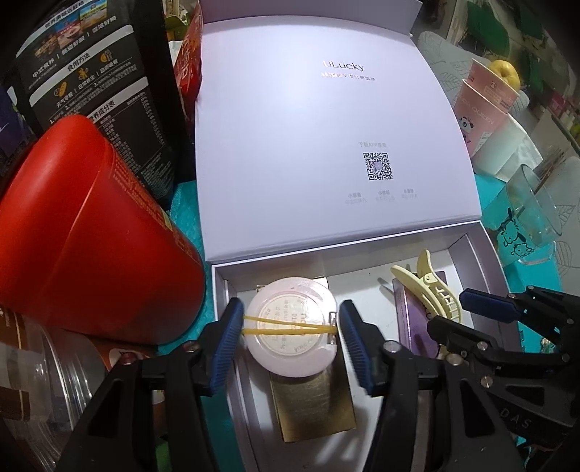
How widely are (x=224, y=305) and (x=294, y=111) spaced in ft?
0.41

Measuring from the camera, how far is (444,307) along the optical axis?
0.13m

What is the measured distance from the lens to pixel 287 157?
0.397ft

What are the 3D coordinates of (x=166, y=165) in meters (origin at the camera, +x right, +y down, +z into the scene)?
(-0.110, -0.072, 0.169)

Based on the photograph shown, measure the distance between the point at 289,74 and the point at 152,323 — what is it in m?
0.19

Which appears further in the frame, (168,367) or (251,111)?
(251,111)

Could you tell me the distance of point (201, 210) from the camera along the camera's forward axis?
11.7 centimetres

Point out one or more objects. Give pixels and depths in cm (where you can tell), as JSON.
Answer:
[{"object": "white gift box", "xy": [482, 261]}, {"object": "round pink case", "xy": [294, 323], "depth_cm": 10.9}, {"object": "gold carton", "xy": [314, 407], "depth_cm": 10.0}]

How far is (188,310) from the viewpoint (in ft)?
0.47

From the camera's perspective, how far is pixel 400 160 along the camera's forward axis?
0.13 m

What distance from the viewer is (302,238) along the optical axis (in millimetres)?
122

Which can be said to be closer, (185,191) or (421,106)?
(421,106)

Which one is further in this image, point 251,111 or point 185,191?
point 185,191

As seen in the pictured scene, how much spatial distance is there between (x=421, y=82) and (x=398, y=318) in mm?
211

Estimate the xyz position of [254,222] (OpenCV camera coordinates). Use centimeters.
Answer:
(-1.9, -1.3, 12.0)

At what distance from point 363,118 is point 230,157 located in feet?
0.30

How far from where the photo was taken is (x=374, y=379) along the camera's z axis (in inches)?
2.44

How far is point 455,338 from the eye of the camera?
98 millimetres
